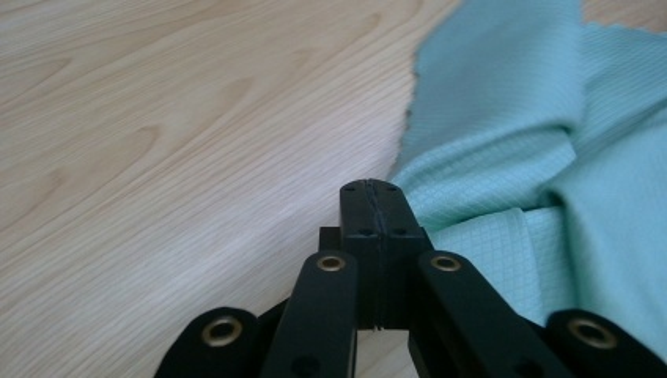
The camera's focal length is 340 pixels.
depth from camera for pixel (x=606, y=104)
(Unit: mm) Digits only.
169
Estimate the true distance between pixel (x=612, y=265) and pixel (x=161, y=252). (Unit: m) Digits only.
0.160
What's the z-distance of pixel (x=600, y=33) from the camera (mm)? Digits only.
190
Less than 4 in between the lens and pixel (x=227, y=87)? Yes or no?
no
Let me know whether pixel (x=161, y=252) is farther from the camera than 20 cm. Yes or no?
no
